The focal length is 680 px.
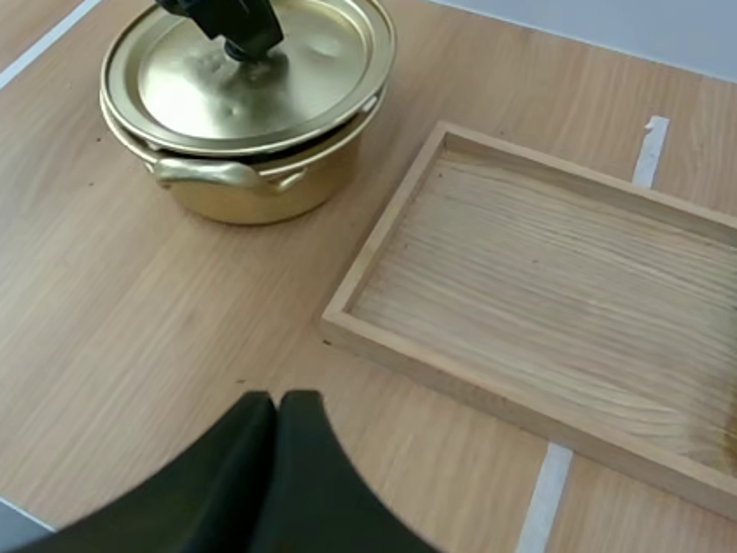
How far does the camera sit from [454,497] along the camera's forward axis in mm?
324

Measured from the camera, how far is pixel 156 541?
64 millimetres

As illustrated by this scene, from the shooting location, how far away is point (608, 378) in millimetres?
347

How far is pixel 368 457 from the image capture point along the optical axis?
0.334m

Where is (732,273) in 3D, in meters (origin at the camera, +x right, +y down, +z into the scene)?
(0.203, -0.002, 0.380)

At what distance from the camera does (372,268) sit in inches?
14.72

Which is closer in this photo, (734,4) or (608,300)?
(608,300)

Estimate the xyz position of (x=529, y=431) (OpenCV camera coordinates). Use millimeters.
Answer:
(79, 76, 340)

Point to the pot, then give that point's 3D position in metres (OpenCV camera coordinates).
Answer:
[251, 181], at (-0.058, -0.047, 0.332)

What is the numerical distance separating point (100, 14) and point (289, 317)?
0.325m

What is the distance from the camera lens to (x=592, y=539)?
313mm

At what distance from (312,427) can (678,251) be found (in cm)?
34.2

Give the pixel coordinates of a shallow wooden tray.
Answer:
(492,389)

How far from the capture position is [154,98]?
374 mm

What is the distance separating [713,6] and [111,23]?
1.450ft

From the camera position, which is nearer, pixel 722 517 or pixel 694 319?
pixel 722 517

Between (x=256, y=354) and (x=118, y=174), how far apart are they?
0.541 feet

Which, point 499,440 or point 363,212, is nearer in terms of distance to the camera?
point 499,440

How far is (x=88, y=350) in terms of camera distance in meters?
0.366
